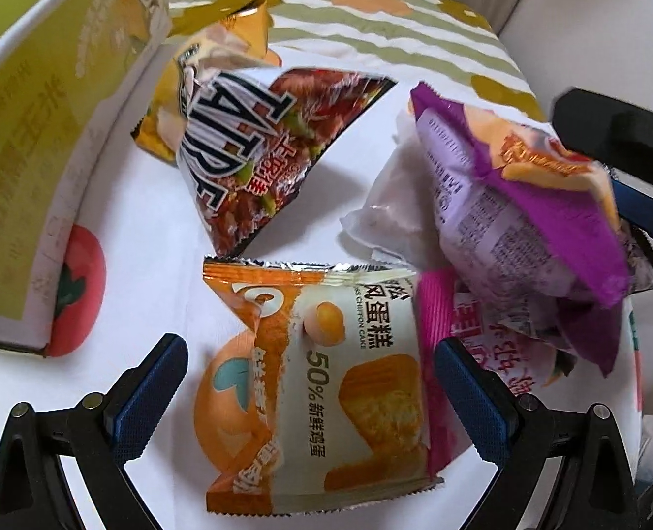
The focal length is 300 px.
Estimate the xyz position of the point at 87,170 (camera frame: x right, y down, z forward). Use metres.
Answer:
(-0.158, -0.062, 0.147)

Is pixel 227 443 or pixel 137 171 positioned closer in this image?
pixel 227 443

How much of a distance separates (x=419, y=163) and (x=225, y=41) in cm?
12.3

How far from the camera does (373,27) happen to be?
1.834 feet

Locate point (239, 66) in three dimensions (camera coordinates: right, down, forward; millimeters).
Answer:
(-34, -81, 100)

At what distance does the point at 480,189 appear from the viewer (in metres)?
0.104

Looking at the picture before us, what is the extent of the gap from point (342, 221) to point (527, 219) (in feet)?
0.322

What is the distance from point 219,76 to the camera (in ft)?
0.309

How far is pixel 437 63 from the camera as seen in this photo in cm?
55.6

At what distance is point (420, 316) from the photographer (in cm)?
12.6

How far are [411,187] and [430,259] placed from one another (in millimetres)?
41

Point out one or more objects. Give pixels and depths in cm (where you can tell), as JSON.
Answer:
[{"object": "green cardboard box", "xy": [17, 159]}, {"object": "yellow bag", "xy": [164, 118], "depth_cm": 13.0}, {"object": "dark snack bag", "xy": [257, 159], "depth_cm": 12.0}, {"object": "orange chiffon cake pack", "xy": [316, 385], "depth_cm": 9.7}]

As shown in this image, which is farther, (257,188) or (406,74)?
(406,74)

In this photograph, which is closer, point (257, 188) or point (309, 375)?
point (309, 375)

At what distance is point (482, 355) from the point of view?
0.404 feet

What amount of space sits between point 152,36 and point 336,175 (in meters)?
0.215

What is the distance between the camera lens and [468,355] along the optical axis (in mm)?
95

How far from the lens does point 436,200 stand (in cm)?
12.7
